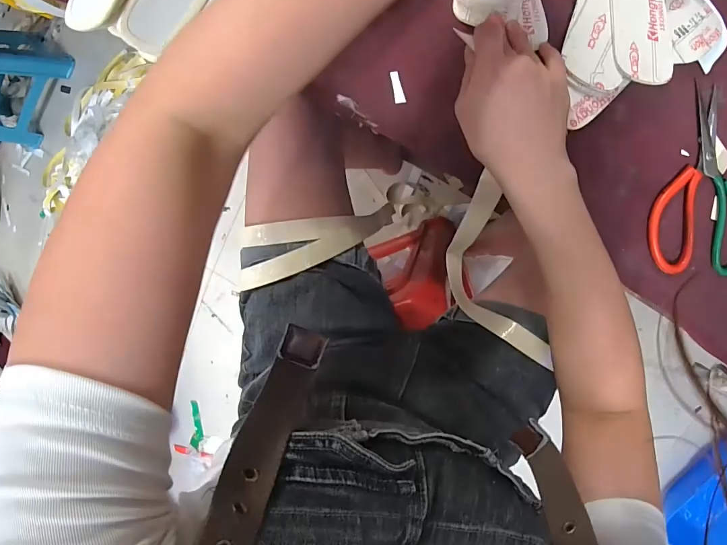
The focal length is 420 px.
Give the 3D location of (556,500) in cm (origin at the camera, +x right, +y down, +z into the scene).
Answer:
(11.8, 14.4, 21.0)

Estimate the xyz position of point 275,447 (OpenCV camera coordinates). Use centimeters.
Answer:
(-4.5, 8.7, 19.1)

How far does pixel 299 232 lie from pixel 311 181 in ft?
0.19

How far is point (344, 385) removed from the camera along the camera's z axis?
0.36m

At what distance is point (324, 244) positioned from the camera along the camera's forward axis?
450mm

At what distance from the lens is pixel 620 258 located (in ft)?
1.07

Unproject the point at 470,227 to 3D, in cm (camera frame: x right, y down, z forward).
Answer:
(11.0, -4.6, 41.7)

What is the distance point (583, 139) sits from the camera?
1.017 ft

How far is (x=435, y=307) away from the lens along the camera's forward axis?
1.769 feet

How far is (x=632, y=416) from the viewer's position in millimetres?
243

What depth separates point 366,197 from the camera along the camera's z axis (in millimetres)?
1007

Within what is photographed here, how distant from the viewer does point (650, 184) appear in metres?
0.31

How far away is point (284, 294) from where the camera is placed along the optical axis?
1.444ft
